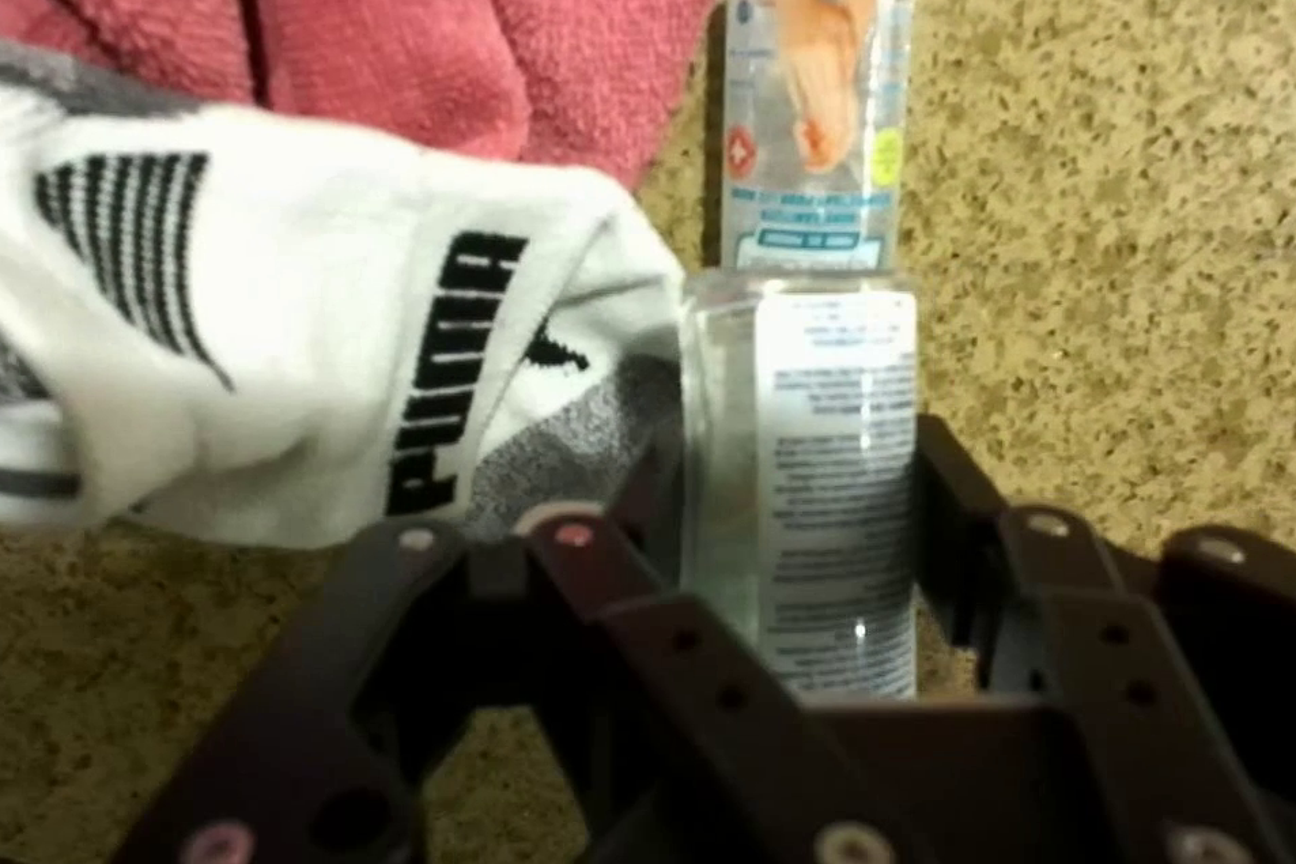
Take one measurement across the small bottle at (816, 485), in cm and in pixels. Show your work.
Real size ~ 3.4 cm
Edges: (686, 485), (911, 485)
Apparent size = 911 - 686 = 225 px
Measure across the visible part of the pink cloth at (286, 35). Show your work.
Real size ~ 11.3 cm
Edges: (3, 35), (698, 35)
Apparent size = 698 - 3 = 695 px
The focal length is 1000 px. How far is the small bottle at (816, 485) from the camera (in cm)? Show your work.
Distance from the camera = focal length * real size / apparent size = 1000 * 3.4 / 225 = 15.1 cm
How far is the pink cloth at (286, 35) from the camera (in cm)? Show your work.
Distance from the camera = focal length * real size / apparent size = 1000 * 11.3 / 695 = 16.3 cm
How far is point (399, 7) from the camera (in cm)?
16.0
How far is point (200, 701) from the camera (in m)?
0.242
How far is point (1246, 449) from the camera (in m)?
0.248
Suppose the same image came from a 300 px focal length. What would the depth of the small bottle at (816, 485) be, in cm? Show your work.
Distance from the camera = focal length * real size / apparent size = 300 * 3.4 / 225 = 4.5 cm
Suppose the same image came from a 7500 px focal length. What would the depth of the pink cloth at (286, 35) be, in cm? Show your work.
Distance from the camera = focal length * real size / apparent size = 7500 * 11.3 / 695 = 121.9 cm
